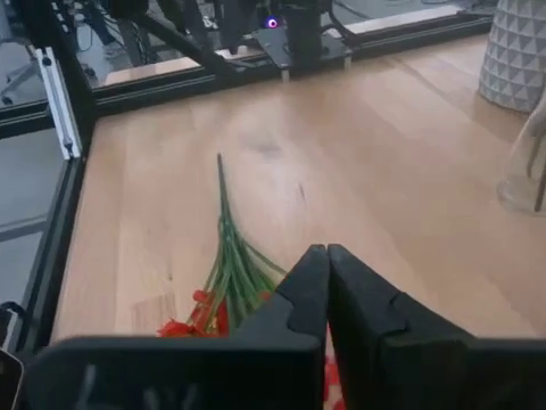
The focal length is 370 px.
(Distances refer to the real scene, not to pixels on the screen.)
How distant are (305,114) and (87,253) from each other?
1.016 ft

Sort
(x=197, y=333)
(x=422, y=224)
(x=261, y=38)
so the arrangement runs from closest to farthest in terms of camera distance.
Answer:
(x=197, y=333) → (x=422, y=224) → (x=261, y=38)

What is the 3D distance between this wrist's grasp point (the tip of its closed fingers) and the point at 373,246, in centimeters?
21.5

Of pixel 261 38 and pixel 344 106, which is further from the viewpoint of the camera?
pixel 261 38

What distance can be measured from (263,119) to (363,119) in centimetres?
13.3

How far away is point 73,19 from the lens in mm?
494

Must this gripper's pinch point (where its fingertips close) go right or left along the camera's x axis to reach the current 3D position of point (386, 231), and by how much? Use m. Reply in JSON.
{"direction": "right", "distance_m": 0.085}

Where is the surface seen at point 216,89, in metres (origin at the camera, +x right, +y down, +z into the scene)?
(-0.087, -0.181, 0.578)

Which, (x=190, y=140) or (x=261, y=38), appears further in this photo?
(x=261, y=38)

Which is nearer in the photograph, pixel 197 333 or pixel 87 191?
pixel 197 333

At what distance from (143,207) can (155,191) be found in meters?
0.026

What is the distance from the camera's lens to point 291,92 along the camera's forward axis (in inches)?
21.44

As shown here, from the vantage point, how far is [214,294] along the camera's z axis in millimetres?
285

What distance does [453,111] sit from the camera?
1.501 ft

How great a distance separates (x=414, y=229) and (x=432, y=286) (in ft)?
0.199

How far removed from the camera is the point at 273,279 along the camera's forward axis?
11.80 inches

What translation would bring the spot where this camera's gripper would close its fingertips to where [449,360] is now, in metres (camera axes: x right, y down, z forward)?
(0.003, -0.001, -0.071)

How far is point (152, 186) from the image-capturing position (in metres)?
0.415

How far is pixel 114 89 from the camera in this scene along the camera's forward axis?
57.9 cm

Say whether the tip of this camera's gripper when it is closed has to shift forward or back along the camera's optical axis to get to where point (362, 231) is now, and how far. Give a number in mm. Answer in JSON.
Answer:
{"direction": "forward", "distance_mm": 216}

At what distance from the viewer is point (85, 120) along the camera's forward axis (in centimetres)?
52.9

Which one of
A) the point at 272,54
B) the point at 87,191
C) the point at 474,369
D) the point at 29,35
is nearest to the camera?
the point at 474,369

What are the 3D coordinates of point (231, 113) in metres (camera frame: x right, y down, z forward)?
(-0.058, -0.129, 0.521)

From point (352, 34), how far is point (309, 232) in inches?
16.70

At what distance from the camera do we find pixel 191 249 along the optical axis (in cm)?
33.5

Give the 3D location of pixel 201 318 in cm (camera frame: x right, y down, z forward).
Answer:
(-5.1, 8.2, 27.1)

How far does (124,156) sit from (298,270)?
43.7cm
